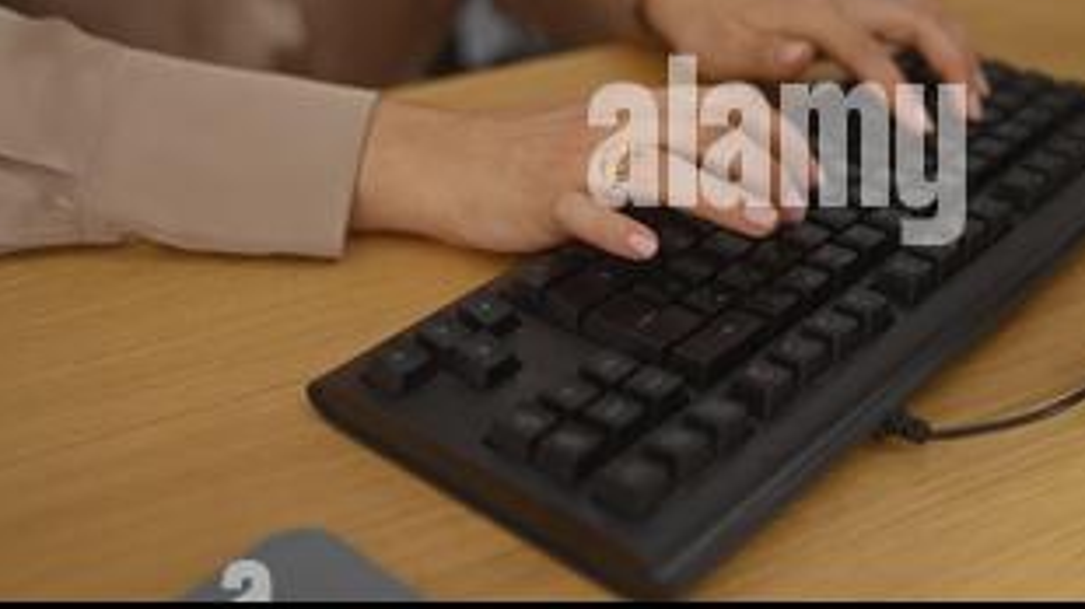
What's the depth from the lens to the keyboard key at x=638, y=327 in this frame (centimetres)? 84.9 cm
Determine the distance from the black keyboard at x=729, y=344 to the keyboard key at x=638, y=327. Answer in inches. 1.5 in
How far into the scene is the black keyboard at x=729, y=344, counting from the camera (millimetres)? 833 mm
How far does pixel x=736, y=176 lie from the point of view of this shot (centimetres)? 94.9 cm
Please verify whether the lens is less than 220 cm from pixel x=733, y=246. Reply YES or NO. YES
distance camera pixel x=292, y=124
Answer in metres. 0.968 m
